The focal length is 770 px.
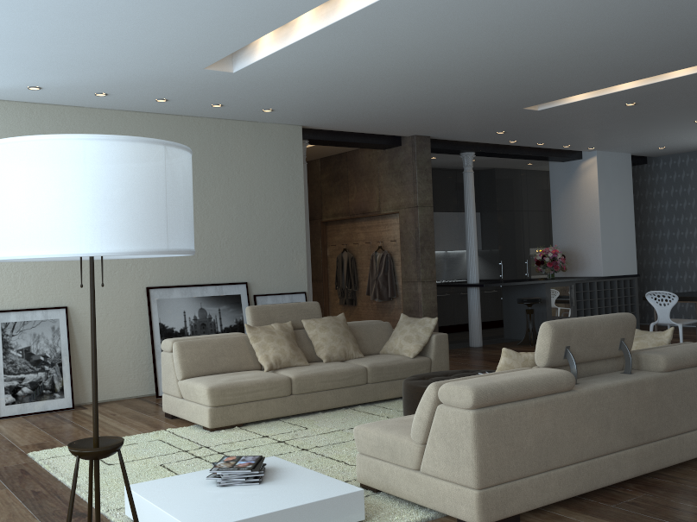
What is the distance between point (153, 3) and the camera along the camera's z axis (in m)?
4.77

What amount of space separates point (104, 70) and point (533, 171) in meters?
10.3

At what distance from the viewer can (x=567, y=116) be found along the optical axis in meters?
9.26

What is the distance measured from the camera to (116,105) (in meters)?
7.72

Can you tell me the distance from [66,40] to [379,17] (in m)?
2.28

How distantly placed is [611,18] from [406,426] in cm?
331

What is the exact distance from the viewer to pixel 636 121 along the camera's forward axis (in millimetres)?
9815

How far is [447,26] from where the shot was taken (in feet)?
18.0

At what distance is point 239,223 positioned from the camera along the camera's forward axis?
8.70 meters

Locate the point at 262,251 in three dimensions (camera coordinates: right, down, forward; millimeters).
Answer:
(-999, -111, 8857)

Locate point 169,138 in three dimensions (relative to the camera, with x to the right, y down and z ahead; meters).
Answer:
(-1.93, -1.33, 8.23)

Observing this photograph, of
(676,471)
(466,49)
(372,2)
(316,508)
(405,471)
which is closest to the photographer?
(316,508)

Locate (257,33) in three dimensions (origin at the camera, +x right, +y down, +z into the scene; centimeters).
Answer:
(-66, -165, 548)

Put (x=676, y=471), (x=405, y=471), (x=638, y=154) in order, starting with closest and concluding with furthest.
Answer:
1. (x=405, y=471)
2. (x=676, y=471)
3. (x=638, y=154)

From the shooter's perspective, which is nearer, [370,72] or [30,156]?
[30,156]

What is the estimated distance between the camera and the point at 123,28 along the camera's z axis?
5.25 m

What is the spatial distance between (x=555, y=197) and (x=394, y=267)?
3926 millimetres

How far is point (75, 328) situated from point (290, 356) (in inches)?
91.7

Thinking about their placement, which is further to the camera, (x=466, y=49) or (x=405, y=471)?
(x=466, y=49)

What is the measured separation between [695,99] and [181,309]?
20.2 ft

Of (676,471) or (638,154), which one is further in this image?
(638,154)

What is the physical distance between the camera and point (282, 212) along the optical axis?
9.03m

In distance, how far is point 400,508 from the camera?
401 centimetres
